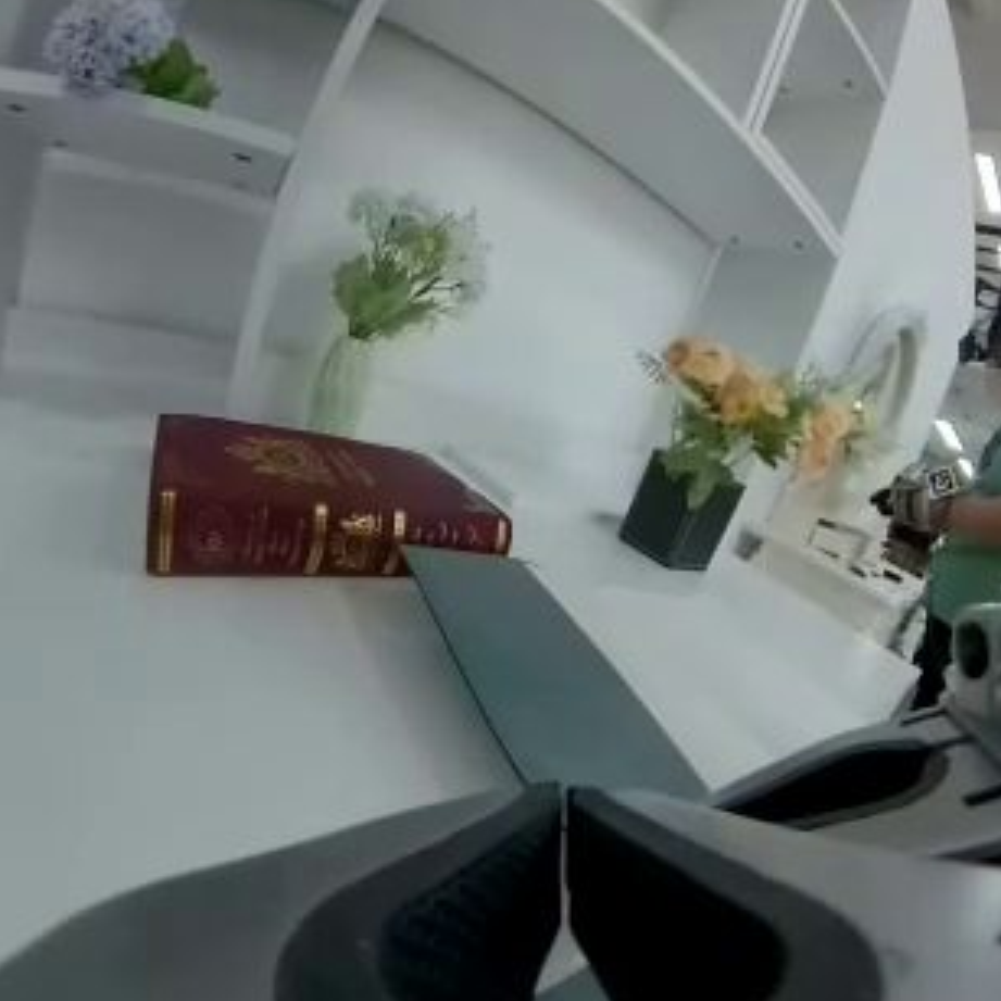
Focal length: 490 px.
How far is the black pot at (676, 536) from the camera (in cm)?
58.4
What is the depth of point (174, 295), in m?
0.424
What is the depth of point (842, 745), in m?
0.142
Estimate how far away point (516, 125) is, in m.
0.543
